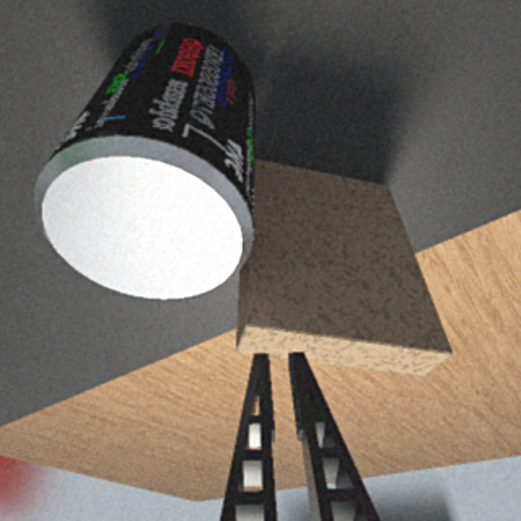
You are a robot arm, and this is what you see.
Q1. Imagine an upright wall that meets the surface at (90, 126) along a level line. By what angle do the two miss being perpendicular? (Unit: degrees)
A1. About 89 degrees

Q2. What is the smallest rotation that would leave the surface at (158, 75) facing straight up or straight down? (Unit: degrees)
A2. About 90 degrees

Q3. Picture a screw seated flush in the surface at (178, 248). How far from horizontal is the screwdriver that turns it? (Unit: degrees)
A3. About 90 degrees

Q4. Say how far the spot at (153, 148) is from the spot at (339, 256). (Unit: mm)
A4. About 113 millimeters

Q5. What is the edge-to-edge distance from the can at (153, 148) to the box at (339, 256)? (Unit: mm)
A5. About 13 millimeters

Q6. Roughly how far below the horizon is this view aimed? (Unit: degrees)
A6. About 42 degrees

